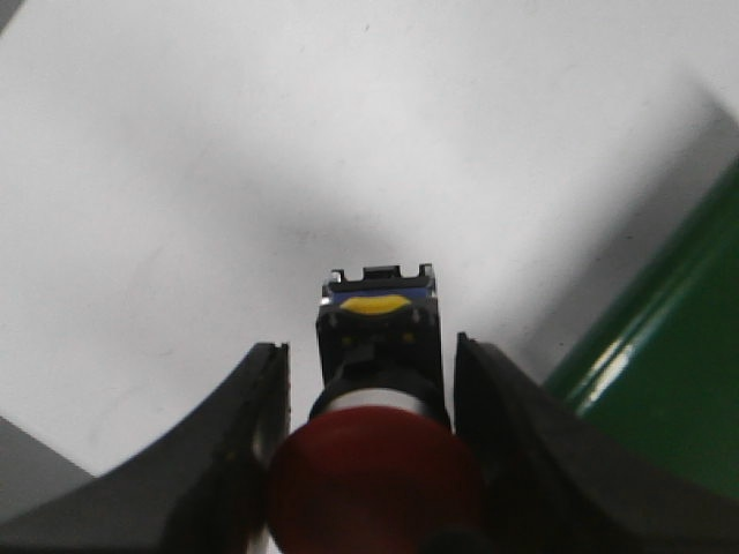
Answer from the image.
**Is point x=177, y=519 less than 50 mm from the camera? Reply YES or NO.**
NO

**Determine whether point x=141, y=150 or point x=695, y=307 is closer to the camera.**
Pretty sure it's point x=695, y=307.

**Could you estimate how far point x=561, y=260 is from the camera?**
The depth is 257 mm.

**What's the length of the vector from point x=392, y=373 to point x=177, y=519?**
approx 62 mm

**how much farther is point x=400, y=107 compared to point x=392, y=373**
Something like 121 mm.

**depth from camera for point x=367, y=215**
I'd say 245 mm.

